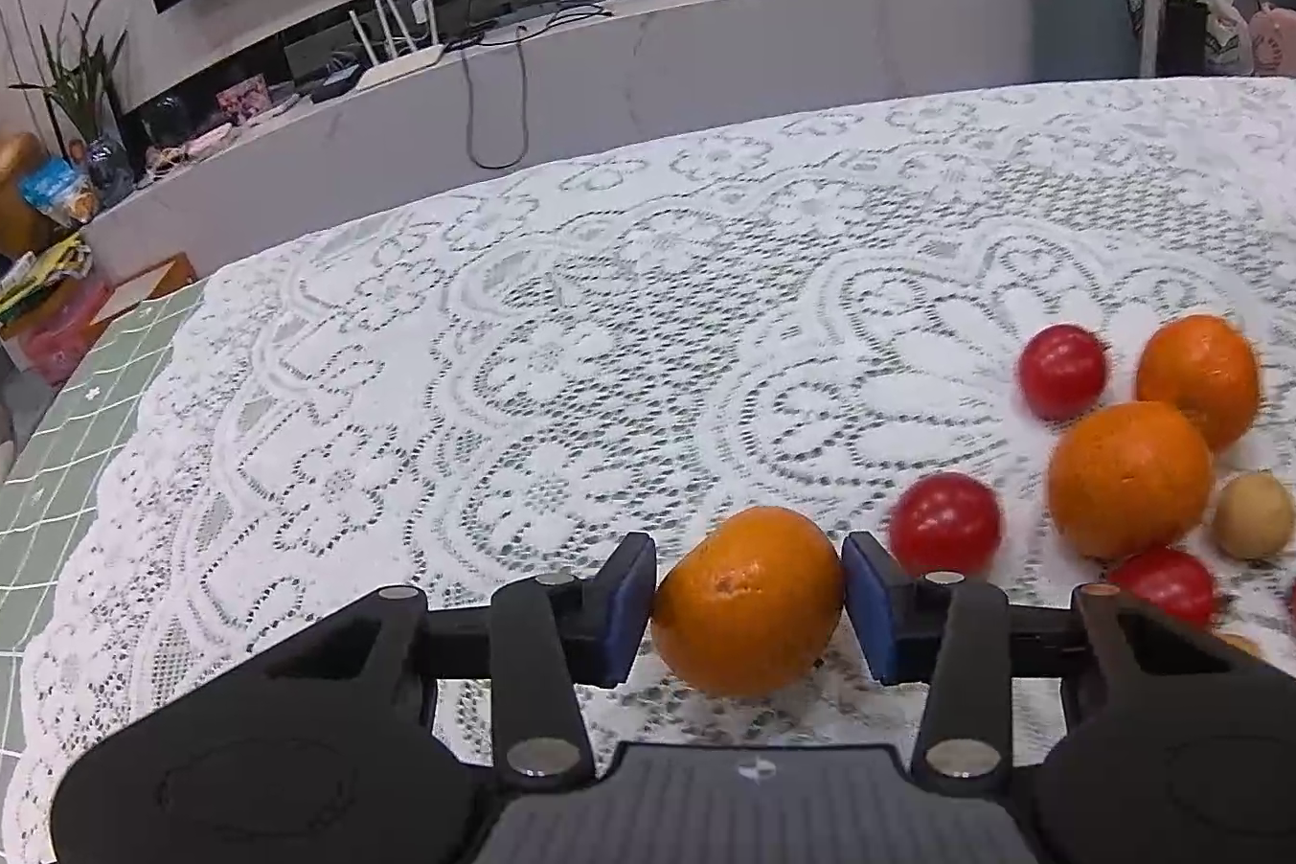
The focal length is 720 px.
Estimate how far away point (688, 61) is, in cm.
135.0
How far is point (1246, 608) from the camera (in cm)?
15.7
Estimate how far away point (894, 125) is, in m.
0.42
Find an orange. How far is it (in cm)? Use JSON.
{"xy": [748, 600], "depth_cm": 13.2}
